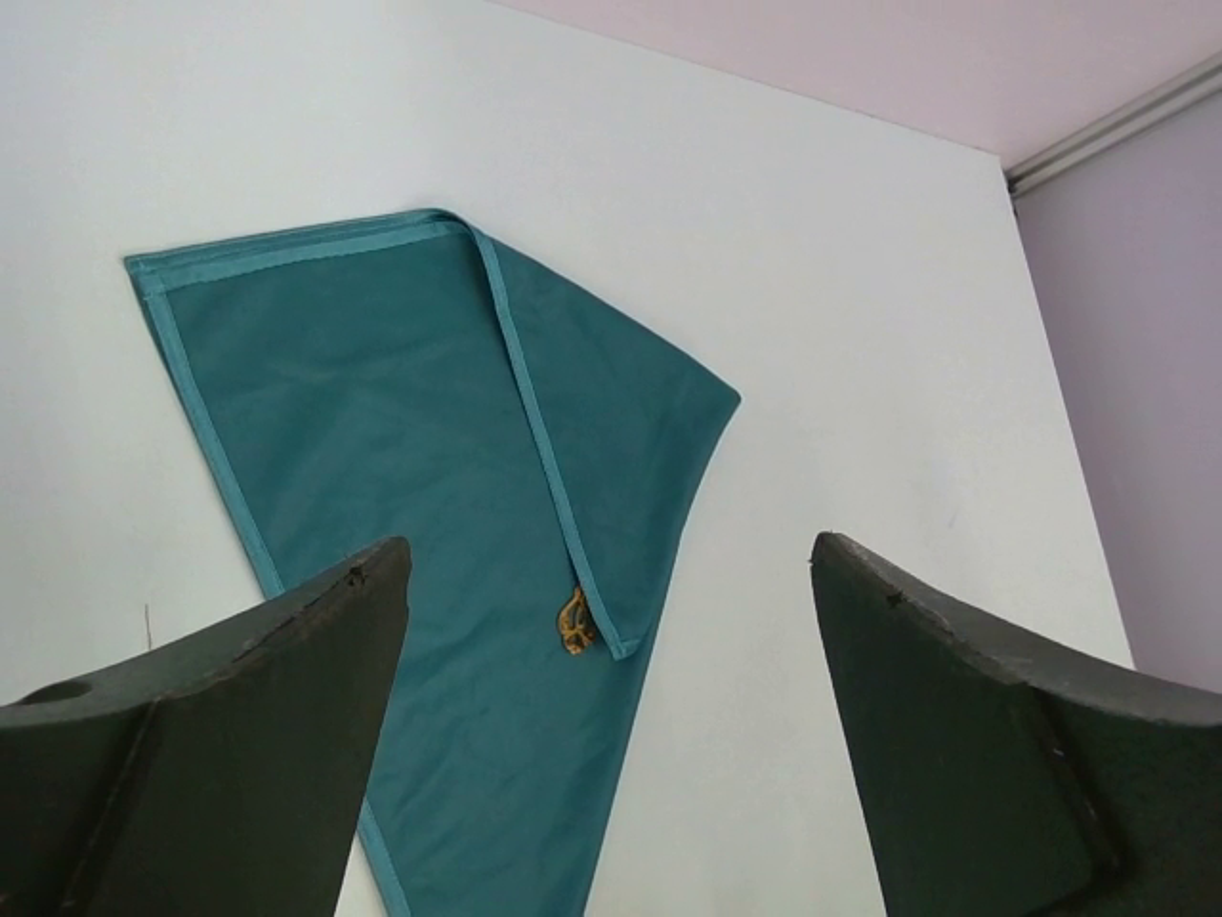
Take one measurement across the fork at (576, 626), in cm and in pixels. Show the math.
Actual size ≈ 3.0 cm
Opposite edges: (567, 602), (585, 650)
Size in pixels = √((585 − 567)² + (650 − 602)²) = 51 px
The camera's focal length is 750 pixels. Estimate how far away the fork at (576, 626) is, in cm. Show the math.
Depth = focal length × actual size / size in pixels = 750 × 3.0 / 51 = 44.1 cm
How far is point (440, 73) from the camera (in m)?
0.470
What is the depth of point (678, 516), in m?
0.490
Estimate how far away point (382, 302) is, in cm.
41.7
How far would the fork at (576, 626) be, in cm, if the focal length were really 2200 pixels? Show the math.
Depth = focal length × actual size / size in pixels = 2200 × 3.0 / 51 = 129.4 cm
